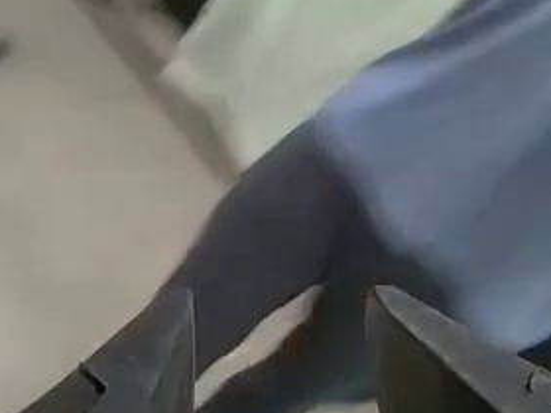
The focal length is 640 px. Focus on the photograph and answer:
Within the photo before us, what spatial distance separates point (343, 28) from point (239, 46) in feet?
1.426

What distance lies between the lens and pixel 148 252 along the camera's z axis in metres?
1.896

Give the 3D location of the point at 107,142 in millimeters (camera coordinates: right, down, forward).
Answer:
(-575, -218, 2125)

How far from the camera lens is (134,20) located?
275.4 centimetres

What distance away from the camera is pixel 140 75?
2508 millimetres

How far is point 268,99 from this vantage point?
2232mm

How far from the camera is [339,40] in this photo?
78.41 inches

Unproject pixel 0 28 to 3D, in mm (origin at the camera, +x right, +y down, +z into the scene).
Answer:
(-985, -639, 2194)

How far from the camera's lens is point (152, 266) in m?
1.870

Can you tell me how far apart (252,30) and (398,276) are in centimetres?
170.1

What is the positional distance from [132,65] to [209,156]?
0.515m

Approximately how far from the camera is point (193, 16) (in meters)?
2.580

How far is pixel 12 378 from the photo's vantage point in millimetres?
1389

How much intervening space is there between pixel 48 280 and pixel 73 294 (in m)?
0.075

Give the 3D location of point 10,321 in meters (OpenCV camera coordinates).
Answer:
(-0.634, 0.275, 1.477)

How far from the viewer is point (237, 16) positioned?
7.223 ft

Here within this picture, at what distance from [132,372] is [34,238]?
172.9 cm

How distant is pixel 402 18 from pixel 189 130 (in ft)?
3.111
